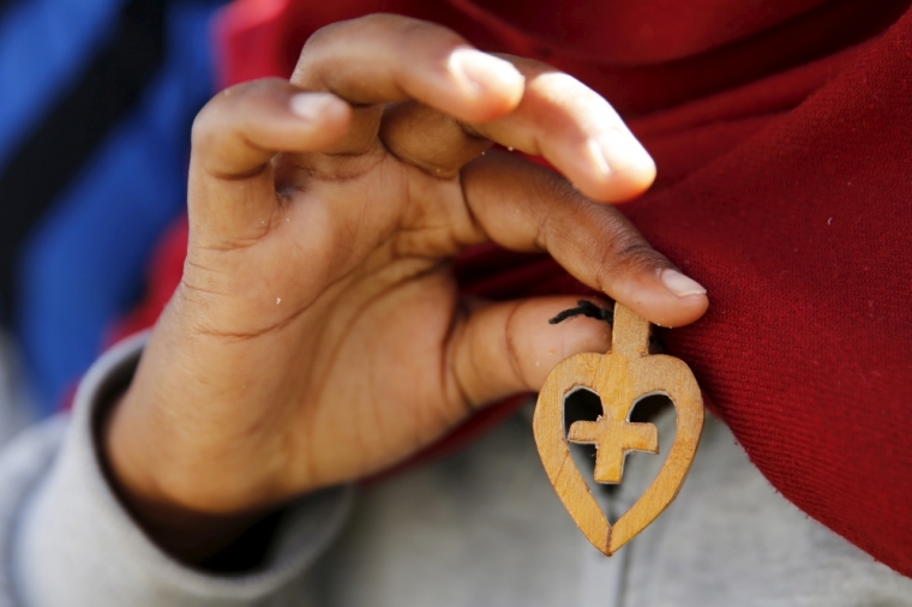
### What is the maximum extent of the heart-shaped wooden pendant at pixel <615, 428>, in inches? Format: JSON
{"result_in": 2}

